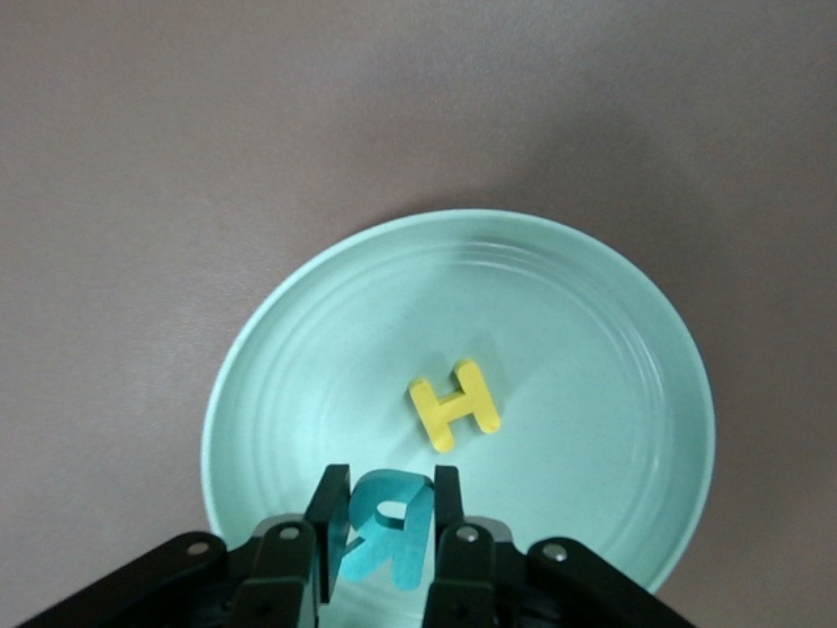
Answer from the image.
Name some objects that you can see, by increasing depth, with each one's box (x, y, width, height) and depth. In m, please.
yellow letter H: [409, 360, 92, 93], 0.205 m
light green plate: [203, 209, 511, 419], 0.215 m

